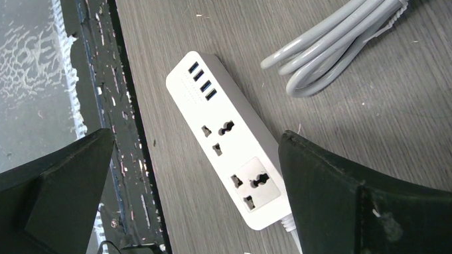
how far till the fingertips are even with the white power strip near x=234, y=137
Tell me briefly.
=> 4.6 cm forward.
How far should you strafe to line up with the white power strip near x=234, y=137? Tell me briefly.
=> Around 3.2 cm right.
